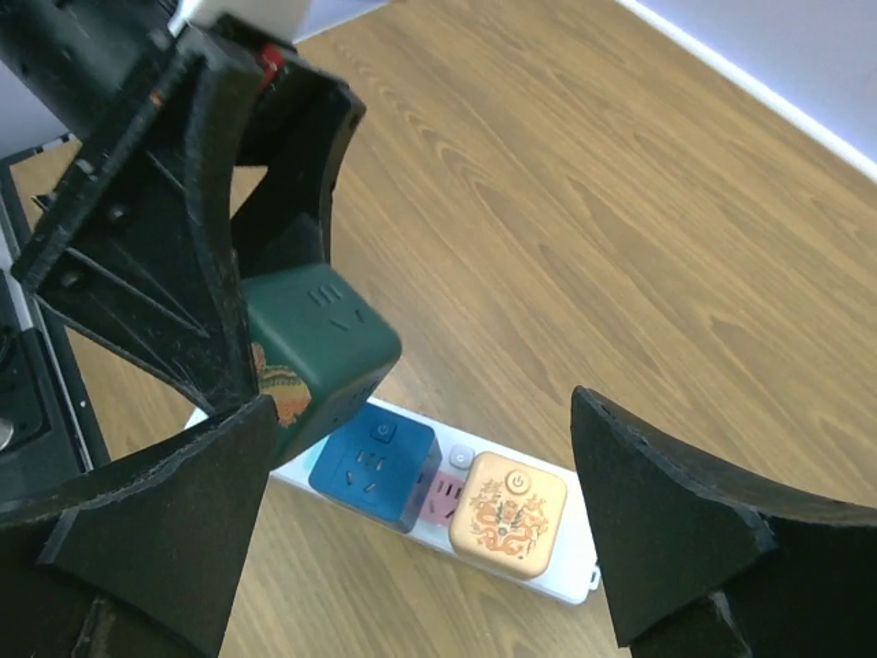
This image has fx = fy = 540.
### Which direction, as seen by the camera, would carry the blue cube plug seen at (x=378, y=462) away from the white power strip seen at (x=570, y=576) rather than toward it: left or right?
Left

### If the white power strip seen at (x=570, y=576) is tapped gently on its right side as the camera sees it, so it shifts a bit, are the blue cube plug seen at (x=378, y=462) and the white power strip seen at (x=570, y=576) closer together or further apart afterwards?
Closer together

